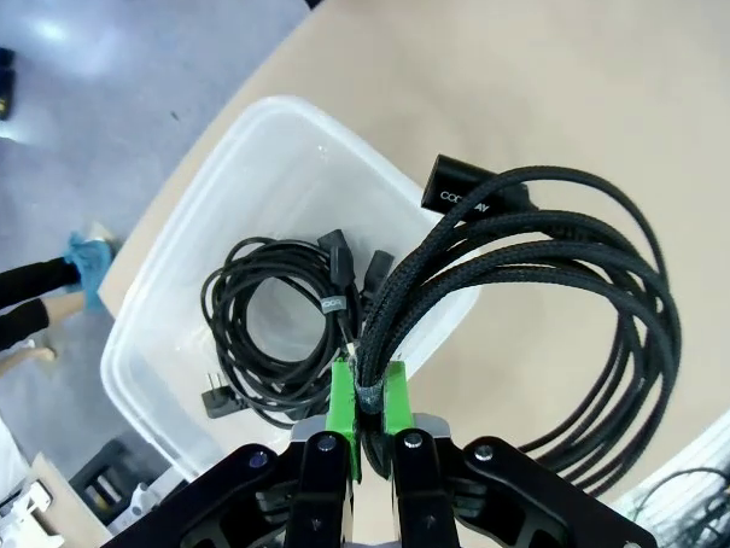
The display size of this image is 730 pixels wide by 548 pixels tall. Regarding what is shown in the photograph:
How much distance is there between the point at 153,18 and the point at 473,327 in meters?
1.69

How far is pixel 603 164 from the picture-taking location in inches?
13.42

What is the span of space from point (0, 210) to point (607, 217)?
8.529 feet

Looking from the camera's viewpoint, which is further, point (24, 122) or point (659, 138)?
point (24, 122)

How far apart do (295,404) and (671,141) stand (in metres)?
0.42

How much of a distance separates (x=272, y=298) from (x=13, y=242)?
2.19 m

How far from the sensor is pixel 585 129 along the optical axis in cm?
33.9

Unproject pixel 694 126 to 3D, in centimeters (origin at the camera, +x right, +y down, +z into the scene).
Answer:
(30.8, -14.0, 31.0)

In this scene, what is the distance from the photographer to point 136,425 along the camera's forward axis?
1.193ft

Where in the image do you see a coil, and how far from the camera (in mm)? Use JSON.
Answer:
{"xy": [270, 331], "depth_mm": 429}

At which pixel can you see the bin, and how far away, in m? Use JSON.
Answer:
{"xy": [253, 150], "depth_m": 0.320}

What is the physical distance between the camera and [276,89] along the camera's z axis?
396mm

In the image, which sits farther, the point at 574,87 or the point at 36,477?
the point at 36,477

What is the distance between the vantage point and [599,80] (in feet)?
1.07

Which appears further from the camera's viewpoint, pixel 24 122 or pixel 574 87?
pixel 24 122

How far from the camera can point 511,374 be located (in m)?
0.39

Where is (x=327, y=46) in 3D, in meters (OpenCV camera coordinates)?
(-0.036, -0.216, 0.377)

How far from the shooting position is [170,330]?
43.1cm

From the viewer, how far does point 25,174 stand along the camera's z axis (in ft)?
5.39
